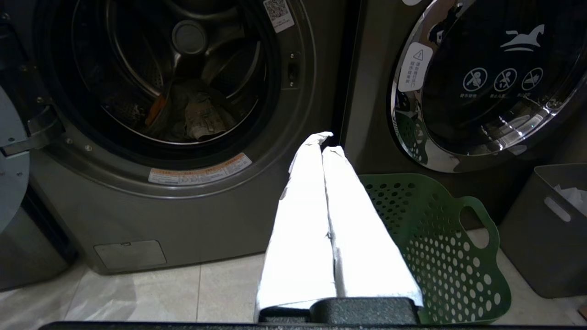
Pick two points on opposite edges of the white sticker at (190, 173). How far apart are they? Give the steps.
Real size ≈ 24.4 cm
Opposite edges: (149, 181), (251, 163)
Apparent size = √((251 - 149)² + (181 - 163)²) = 104 px
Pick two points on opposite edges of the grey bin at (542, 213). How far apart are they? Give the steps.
Real size ≈ 37.1 cm
Opposite edges: (542, 166), (542, 296)
Apparent size = 296 - 166 = 130 px
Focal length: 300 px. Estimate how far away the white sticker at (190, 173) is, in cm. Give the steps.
Distance = focal length · real size / apparent size = 300 · 24.4 / 104 = 70.4 cm
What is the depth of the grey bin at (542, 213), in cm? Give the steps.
Distance = focal length · real size / apparent size = 300 · 37.1 / 130 = 85.6 cm
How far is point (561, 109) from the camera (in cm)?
73.9
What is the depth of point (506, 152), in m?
0.787
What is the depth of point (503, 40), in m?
0.600
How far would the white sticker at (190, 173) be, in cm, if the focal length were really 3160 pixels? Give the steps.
Distance = focal length · real size / apparent size = 3160 · 24.4 / 104 = 741.4 cm
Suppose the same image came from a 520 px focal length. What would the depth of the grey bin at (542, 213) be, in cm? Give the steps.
Distance = focal length · real size / apparent size = 520 · 37.1 / 130 = 148.4 cm
